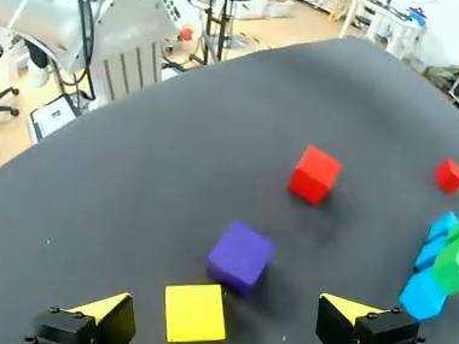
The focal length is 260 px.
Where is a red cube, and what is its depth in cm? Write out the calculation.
Location: (317, 172)
Endpoints: (297, 166), (332, 186)
Size in pixels = √((332 − 297)² + (186 − 166)²) = 40 px
Physical size ≈ 3.0 cm
Depth = focal length × physical size / size in pixels = 260 × 3.0 / 40 = 19.5 cm
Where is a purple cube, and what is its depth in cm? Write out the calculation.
Location: (242, 254)
Endpoints: (216, 245), (261, 271)
Size in pixels = √((261 − 216)² + (271 − 245)²) = 52 px
Physical size ≈ 3.0 cm
Depth = focal length × physical size / size in pixels = 260 × 3.0 / 52 = 15.0 cm
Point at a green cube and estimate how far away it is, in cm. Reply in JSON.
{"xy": [451, 262], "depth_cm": 13.5}
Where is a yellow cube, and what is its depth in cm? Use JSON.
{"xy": [193, 307], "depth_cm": 12.6}
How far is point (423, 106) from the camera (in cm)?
36.0
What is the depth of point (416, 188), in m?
0.24
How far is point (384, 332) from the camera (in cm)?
6.0
